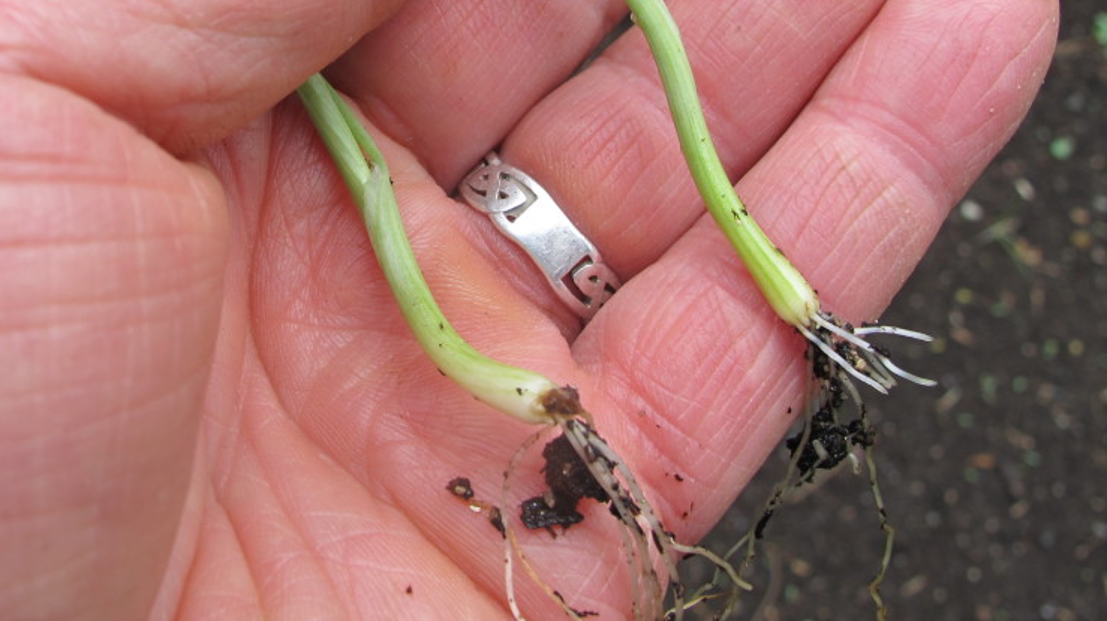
- How big is the silver ring located at <541, 232> along its longest side? No need to be exact.
- 2cm
- Estimate the camera's range to the silver ring located at <541, 232>. No need to be exact.
- 19cm
